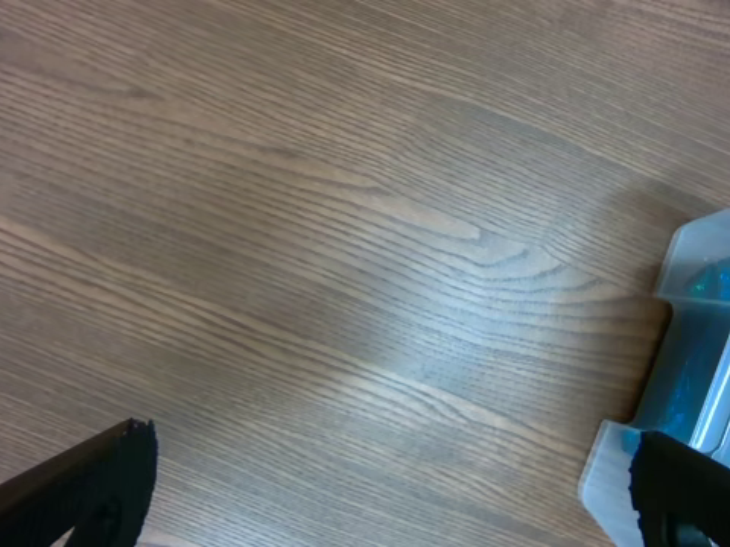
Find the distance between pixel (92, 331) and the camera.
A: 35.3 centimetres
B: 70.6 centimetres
A

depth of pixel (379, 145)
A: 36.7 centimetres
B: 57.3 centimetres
A

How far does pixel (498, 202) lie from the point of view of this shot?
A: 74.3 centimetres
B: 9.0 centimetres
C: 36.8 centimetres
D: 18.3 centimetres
C

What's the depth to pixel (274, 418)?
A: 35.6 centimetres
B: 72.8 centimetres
A

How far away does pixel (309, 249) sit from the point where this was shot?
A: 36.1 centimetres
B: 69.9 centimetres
A

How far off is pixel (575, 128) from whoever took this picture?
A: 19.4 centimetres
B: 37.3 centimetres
B

